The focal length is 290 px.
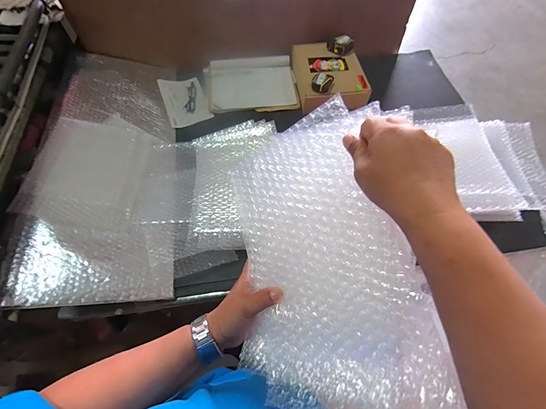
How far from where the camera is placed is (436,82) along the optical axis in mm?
998

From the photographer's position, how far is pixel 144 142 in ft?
2.63

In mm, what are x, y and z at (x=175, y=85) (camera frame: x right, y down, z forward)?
(-339, -415, 1000)

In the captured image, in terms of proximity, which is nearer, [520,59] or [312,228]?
[312,228]

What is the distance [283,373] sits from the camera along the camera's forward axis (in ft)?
1.04

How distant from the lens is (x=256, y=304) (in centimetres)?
34.3

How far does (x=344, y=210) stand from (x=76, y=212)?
0.60 metres

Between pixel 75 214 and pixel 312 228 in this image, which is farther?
pixel 75 214

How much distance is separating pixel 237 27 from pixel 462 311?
40.02 inches

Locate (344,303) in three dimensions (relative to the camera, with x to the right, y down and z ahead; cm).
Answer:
(7.4, 10.3, 29.9)

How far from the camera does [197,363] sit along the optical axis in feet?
1.15

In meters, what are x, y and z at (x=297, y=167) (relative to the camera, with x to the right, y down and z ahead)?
(0.029, -0.045, 0.349)

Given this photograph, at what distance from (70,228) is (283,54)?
0.84 m

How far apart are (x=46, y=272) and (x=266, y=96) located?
749 millimetres

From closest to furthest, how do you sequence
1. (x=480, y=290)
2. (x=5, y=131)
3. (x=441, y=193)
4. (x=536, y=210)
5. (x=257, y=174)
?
(x=480, y=290) → (x=441, y=193) → (x=257, y=174) → (x=5, y=131) → (x=536, y=210)

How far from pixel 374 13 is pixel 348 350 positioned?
103.9 cm

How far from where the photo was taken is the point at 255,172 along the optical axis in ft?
1.26

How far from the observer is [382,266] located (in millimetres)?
281

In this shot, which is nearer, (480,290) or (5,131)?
(480,290)

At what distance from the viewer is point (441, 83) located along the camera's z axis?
39.30 inches

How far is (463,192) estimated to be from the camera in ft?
2.25

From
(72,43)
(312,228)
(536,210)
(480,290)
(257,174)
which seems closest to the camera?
(480,290)

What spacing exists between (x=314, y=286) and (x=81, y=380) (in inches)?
10.74
